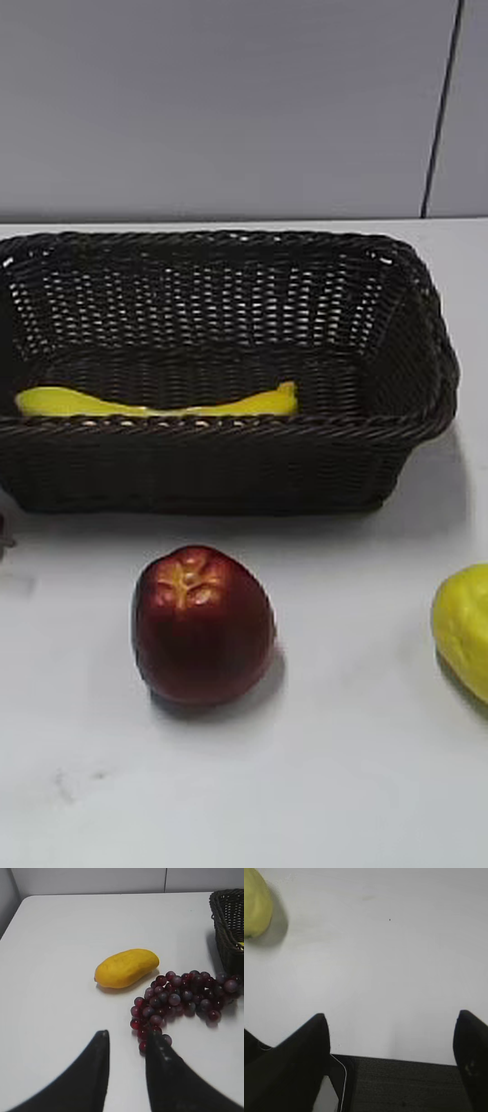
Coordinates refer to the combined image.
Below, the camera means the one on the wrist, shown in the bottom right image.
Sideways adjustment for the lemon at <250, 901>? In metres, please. 0.140m left
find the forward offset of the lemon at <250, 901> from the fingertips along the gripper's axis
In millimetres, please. 167mm
